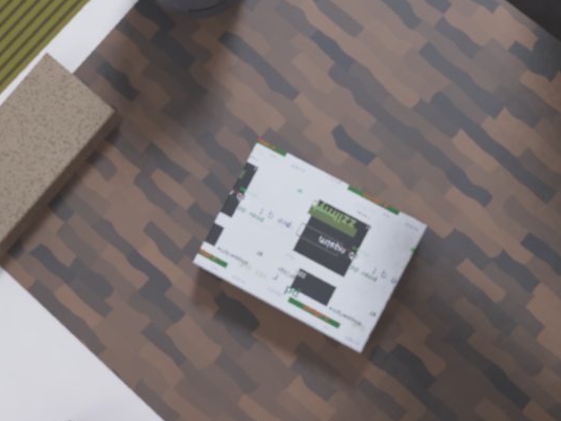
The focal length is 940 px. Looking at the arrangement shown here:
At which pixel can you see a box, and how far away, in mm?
[310,245], 474 mm

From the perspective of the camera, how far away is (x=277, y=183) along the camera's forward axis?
0.477m

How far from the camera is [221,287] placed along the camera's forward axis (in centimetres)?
50.1

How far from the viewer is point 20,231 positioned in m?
0.503

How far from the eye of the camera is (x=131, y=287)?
1.652 feet

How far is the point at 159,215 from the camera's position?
0.506 meters

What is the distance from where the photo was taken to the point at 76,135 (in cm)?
49.0

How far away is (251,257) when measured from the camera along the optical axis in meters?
0.474

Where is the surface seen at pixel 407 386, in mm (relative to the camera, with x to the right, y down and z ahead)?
(66, 92, 493)

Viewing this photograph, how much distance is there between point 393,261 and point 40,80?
20.8 cm

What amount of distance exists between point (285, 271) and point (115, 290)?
9.7 cm

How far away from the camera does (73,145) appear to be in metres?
0.490

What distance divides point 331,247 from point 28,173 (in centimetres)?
16.3

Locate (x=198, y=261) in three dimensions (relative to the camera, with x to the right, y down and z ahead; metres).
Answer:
(-0.041, 0.026, 0.475)
